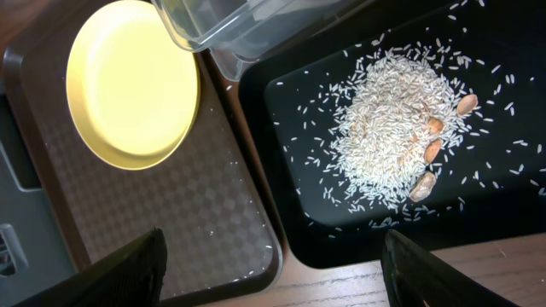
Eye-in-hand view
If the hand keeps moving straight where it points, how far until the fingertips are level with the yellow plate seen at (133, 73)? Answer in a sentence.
The forward offset of the yellow plate seen at (133, 73) from the gripper's fingertips along the gripper's pointing direction is 25.7 cm.
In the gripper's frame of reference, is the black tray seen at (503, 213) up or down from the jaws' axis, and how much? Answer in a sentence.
The gripper's vertical error to the black tray seen at (503, 213), expressed in its own frame, is 6.3 cm down.
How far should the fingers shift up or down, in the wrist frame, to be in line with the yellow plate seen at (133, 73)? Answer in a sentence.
In the tool frame, the up-or-down offset from the tool line to the yellow plate seen at (133, 73) is 2.1 cm up.
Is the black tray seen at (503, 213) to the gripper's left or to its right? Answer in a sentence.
Relative to my fingers, the black tray seen at (503, 213) is on my right.
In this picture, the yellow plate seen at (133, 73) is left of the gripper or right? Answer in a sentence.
Horizontally, the yellow plate seen at (133, 73) is offset from the gripper to the left.
